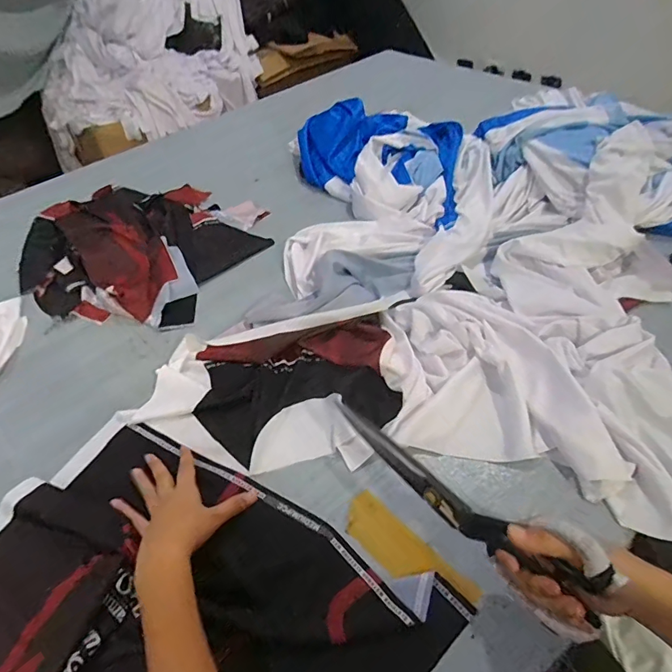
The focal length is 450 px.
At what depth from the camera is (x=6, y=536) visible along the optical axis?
0.453m

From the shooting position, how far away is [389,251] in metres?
0.759

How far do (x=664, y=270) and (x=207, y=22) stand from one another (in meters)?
1.966

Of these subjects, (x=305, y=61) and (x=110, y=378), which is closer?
(x=110, y=378)

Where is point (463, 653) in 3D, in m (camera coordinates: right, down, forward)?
(0.110, 0.276, 0.382)

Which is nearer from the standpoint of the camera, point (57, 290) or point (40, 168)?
point (57, 290)

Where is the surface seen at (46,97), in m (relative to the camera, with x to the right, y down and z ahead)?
(-1.207, -0.991, 1.877)

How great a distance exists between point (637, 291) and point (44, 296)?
0.914 meters

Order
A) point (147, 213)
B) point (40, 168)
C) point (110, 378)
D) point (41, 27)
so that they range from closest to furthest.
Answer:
point (110, 378) → point (147, 213) → point (41, 27) → point (40, 168)

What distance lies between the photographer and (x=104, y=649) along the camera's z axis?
375 millimetres

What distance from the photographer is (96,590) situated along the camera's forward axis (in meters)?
0.415

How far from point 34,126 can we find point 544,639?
2571mm

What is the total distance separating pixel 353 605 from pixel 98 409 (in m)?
0.397

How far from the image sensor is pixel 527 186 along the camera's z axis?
2.793 ft

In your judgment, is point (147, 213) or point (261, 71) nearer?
point (147, 213)

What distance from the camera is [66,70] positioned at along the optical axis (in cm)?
184.8

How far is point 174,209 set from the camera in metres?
0.848

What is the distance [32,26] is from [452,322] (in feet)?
7.399

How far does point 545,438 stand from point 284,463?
29.9 cm

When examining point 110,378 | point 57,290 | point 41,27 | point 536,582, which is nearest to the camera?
point 536,582

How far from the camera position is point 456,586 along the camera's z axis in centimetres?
41.6

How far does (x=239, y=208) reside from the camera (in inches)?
34.70

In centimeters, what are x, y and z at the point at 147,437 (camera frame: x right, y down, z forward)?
(-23.2, 12.5, 54.0)
